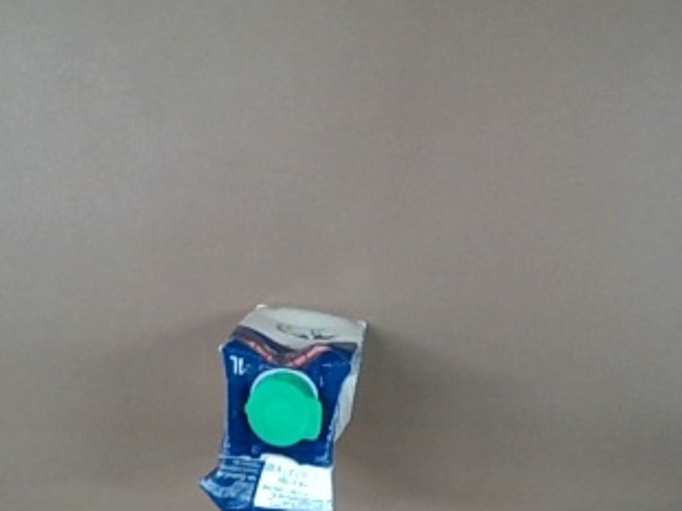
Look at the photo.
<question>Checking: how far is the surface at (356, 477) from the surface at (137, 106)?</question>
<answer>About 0.292m.</answer>
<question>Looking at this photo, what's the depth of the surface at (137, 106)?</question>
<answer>The depth is 0.576m.</answer>
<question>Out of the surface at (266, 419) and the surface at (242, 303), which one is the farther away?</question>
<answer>The surface at (242, 303), I'd say.</answer>
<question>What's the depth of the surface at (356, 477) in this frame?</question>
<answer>The depth is 0.575m.</answer>
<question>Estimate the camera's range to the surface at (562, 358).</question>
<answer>That's 0.568m.</answer>
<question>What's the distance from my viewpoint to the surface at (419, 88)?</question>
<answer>Close to 0.569m.</answer>
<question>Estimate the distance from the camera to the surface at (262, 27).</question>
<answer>Roughly 0.572m from the viewpoint.</answer>
